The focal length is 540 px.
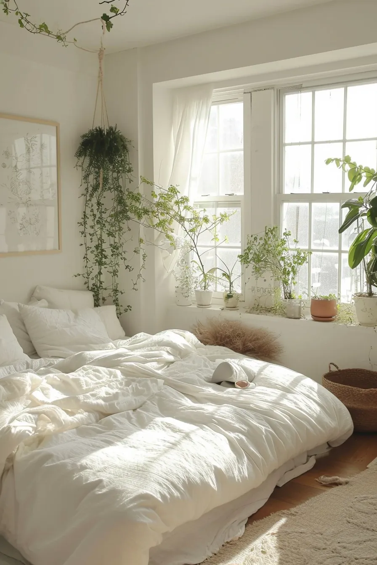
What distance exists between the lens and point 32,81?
4129mm

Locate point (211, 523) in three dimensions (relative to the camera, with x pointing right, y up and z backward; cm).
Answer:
(10, -108, -240)

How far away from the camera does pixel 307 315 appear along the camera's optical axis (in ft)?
14.3

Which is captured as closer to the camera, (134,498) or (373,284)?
(134,498)

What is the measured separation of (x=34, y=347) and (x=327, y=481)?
85.9 inches

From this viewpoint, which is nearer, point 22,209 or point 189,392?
point 189,392

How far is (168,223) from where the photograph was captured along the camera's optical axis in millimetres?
4484

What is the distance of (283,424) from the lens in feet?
9.03

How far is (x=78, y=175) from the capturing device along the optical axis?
4590mm

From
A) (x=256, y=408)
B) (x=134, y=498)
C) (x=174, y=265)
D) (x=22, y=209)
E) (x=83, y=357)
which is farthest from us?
(x=174, y=265)

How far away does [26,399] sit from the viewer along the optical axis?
2695 mm

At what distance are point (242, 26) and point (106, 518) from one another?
3519 mm

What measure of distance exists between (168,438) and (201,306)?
7.66ft

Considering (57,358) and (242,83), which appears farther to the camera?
(242,83)

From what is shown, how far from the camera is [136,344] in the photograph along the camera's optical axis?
3.78 meters

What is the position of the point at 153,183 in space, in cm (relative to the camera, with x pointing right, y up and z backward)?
(-30, 84, -453)

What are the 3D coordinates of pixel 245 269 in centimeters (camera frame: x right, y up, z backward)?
(49, 11, -465)

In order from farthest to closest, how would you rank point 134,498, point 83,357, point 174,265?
point 174,265 > point 83,357 > point 134,498

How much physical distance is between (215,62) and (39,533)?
11.5 feet

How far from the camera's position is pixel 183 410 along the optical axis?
2.73 metres

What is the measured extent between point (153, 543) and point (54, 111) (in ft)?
11.4

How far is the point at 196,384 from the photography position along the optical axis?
3109mm

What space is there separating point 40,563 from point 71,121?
3.47 m
